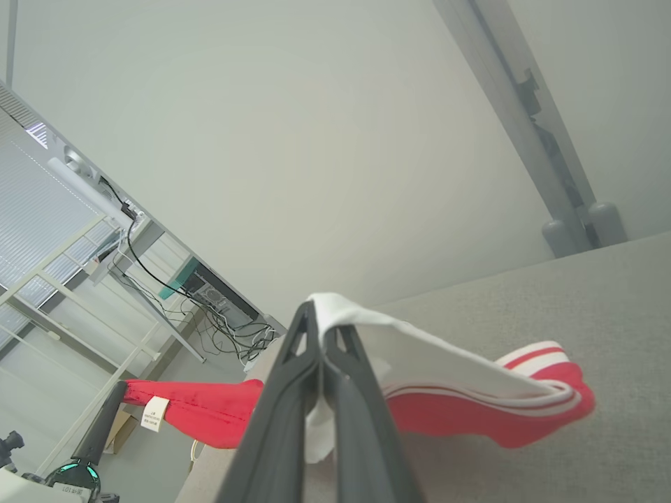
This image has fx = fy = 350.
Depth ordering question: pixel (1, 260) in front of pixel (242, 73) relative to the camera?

No.

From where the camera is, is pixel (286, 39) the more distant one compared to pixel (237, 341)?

No.

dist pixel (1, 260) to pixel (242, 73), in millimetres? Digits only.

1840

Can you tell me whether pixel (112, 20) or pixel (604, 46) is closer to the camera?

pixel (604, 46)

